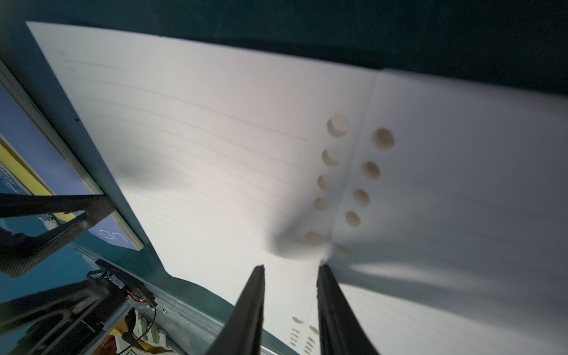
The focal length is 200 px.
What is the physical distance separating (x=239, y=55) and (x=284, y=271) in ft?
0.33

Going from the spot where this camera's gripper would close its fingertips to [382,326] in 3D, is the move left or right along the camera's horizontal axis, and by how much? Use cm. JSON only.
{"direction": "right", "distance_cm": 4.9}

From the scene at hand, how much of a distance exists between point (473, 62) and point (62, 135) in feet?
0.81

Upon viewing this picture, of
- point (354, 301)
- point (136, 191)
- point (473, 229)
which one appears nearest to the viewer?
point (473, 229)

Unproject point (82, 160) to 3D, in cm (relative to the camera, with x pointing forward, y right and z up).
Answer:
(17.2, -17.4, 0.8)

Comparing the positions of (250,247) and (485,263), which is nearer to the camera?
(485,263)

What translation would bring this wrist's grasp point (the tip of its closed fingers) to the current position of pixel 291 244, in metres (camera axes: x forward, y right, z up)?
(0.000, 0.004, 0.018)

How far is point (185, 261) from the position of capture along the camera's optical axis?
0.586 ft

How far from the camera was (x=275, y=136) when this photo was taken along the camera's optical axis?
0.07 metres

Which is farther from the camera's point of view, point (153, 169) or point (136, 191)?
point (136, 191)

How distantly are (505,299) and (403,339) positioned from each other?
0.05 metres

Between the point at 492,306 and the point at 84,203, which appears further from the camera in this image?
the point at 84,203

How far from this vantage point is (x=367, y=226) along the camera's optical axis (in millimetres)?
71

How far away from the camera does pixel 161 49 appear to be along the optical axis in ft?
0.23

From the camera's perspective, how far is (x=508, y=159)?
0.05 metres

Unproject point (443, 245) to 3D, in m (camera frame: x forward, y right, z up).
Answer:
(0.062, 0.050, -0.022)

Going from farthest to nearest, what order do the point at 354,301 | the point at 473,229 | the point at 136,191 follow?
the point at 136,191 → the point at 354,301 → the point at 473,229

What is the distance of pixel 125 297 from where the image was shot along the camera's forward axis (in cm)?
43.3

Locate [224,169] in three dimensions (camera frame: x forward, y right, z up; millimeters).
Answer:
(87, -25, 1)

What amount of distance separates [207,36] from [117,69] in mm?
50

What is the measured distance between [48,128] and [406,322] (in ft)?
0.87

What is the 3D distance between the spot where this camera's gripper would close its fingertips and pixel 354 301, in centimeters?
3.6

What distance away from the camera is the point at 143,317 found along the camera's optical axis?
0.68 m

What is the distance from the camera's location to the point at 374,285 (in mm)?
85

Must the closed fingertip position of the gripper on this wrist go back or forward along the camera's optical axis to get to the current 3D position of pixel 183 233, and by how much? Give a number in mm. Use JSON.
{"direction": "forward", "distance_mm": 50}

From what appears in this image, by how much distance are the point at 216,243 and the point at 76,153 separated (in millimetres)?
149

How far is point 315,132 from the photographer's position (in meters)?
0.06
